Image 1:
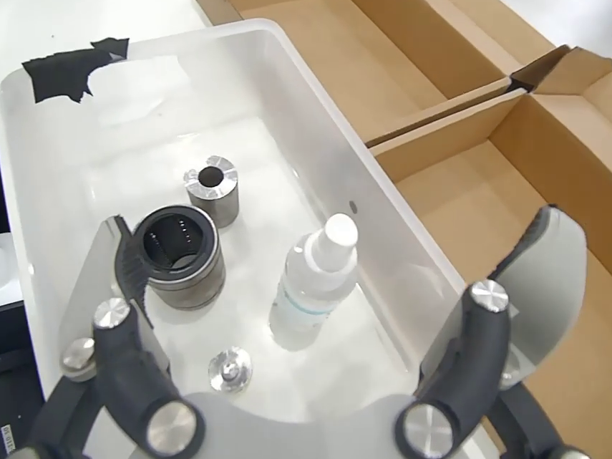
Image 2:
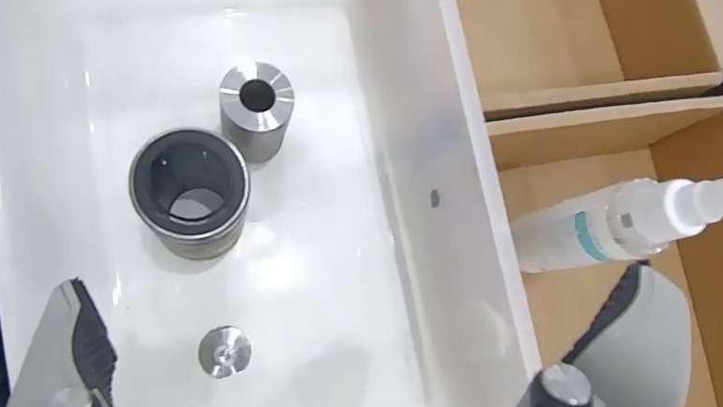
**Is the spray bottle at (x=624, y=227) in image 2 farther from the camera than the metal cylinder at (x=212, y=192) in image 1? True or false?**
false

